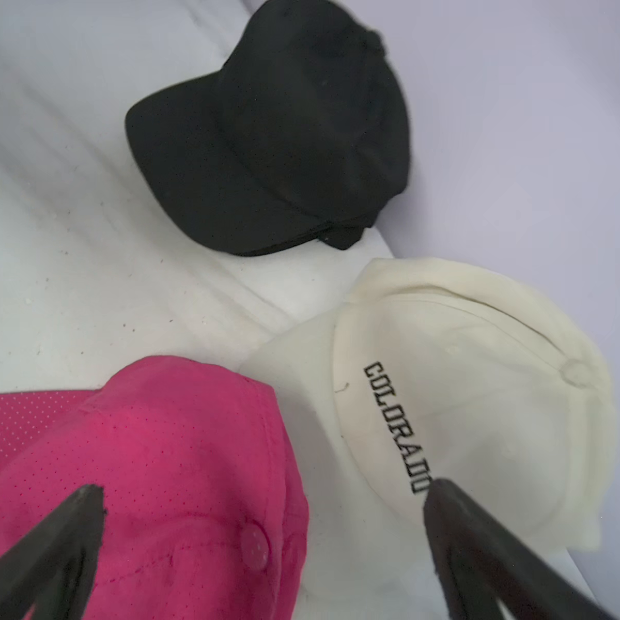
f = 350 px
the hot pink cap at (157, 445) depth along approach from fingertips - 0.055 m.
the hot pink cap at (157, 445) horizontal offset from tool tip - Left: 0.050 m.
